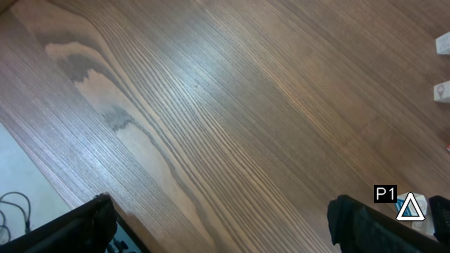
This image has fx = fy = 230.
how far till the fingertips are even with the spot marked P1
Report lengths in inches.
7.7 in

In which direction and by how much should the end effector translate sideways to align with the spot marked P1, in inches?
11.6 in right

